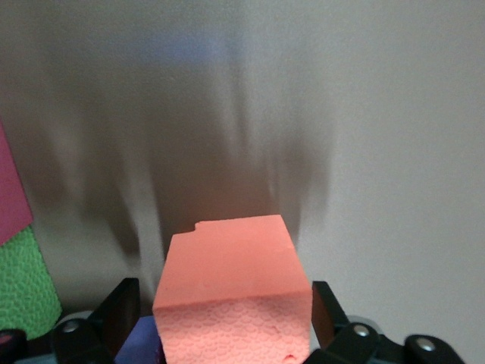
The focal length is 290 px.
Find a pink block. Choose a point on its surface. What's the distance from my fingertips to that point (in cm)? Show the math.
Where the fingertips would meet: pixel (226, 296), depth ≈ 16.4 cm
Pink block: pixel (233, 303), depth ≈ 10.9 cm
Forward = object depth − fingertip depth = 10.9 − 16.4 = -5.5 cm
Right of the fingertips ≈ 0.6 cm
Down from the fingertips ≈ -1.8 cm
Straight-line distance = √(forward² + right² + down²) = √((-5.5)² + 0.6² + (-1.8)²) = 5.8 cm
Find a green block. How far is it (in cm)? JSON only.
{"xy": [29, 299], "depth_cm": 14.7}
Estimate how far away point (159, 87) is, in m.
0.136
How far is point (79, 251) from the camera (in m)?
0.161
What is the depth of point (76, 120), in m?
0.138
